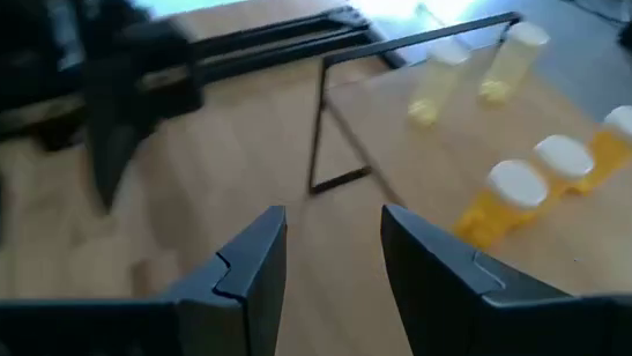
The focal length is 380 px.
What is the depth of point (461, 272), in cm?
6.6
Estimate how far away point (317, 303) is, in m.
0.342
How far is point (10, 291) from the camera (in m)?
0.327
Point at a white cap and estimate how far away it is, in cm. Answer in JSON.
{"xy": [517, 183], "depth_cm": 18.2}
